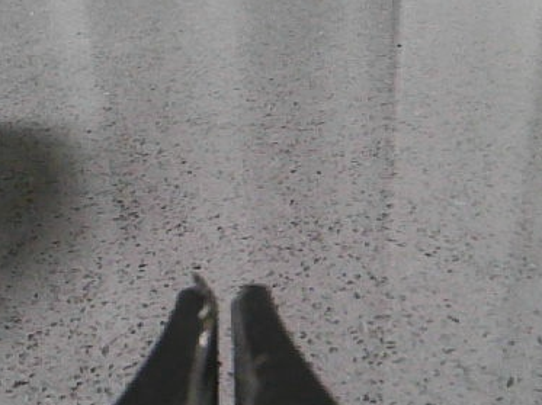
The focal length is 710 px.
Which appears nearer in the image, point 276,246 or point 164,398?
point 164,398

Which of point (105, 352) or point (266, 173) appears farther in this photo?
point (266, 173)

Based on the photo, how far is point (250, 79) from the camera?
1.385 feet

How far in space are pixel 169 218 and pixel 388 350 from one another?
0.355 ft

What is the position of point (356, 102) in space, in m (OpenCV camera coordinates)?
(0.046, -0.055, 0.388)

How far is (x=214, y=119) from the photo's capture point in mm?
374

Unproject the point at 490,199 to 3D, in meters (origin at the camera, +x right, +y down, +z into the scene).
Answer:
(0.089, -0.002, 0.300)

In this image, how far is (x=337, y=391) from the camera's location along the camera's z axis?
21.2 cm

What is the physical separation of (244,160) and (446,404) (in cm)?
15.8

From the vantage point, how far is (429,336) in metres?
0.231

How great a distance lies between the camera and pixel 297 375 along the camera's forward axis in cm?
8.7

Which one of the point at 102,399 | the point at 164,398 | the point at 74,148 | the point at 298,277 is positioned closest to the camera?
the point at 164,398

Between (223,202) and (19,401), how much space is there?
0.400 ft

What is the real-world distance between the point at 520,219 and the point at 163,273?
0.458 feet

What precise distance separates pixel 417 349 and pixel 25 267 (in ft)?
0.468

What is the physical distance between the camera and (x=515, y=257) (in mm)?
266

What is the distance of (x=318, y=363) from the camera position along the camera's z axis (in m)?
0.221

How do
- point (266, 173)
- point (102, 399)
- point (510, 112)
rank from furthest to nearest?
1. point (510, 112)
2. point (266, 173)
3. point (102, 399)

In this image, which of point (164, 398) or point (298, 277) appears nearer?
point (164, 398)

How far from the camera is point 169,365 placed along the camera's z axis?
0.089m

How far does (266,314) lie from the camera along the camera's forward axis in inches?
4.04

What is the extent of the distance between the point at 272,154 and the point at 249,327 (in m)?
0.244

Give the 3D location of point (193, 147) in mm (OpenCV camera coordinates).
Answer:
(-38, -27, 346)
